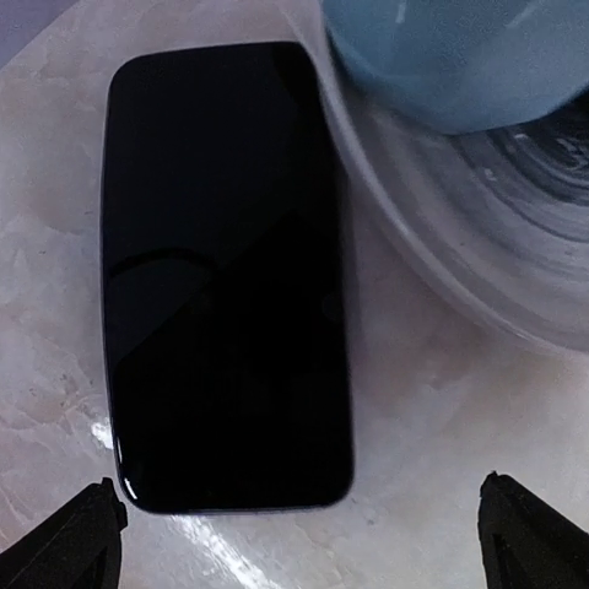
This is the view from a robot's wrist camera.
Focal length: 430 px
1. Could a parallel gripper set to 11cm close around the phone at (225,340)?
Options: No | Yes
Yes
